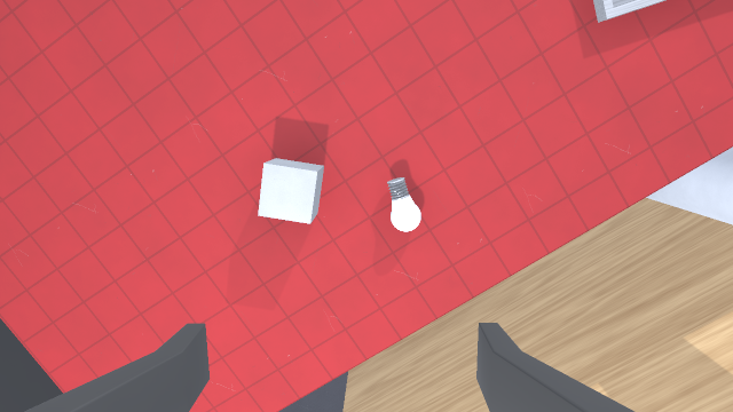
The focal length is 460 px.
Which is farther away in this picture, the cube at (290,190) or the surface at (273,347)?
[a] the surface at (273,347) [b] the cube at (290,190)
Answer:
a
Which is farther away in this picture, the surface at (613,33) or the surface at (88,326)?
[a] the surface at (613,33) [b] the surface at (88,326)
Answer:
b
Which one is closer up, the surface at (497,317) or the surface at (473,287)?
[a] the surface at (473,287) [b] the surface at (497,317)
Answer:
a
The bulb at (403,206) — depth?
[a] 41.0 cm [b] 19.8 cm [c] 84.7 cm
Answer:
a
